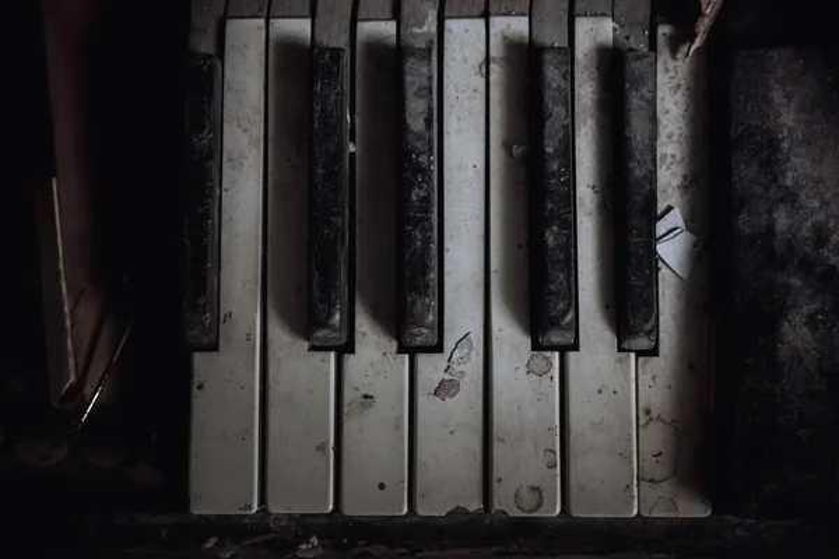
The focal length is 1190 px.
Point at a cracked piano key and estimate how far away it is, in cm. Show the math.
Pixel: (509, 302)
Opposite edges: (501, 17), (526, 512)
Span in the image = sqrt((526 - 501)^2 + (512 - 17)^2) = 496 px
Physical span: about 15.1 cm
Depth = focal length * physical span / span in the image = 1190 * 15.1 / 496 = 36.2 cm
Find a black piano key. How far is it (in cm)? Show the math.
Pixel: (418, 203)
Opposite edges: (418, 49), (418, 345)
Span in the image = 345 - 49 = 296 px
Physical span: about 8.9 cm
Depth = focal length * physical span / span in the image = 1190 * 8.9 / 296 = 35.8 cm
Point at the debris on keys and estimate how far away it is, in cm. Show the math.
Pixel: (677, 243)
Opposite edges: (667, 211), (687, 278)
Span in the image = sqrt((687 - 667)^2 + (278 - 211)^2) = 70 px
Physical span: about 2.1 cm
Depth = focal length * physical span / span in the image = 1190 * 2.1 / 70 = 35.7 cm
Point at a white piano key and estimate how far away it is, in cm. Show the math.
Pixel: (599, 340)
Opposite edges: (590, 17), (603, 516)
Span in the image = sqrt((603 - 590)^2 + (516 - 17)^2) = 499 px
Physical span: about 15.2 cm
Depth = focal length * physical span / span in the image = 1190 * 15.2 / 499 = 36.2 cm
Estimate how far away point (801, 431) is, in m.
0.352
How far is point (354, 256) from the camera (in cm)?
36.6
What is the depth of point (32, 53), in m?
0.398
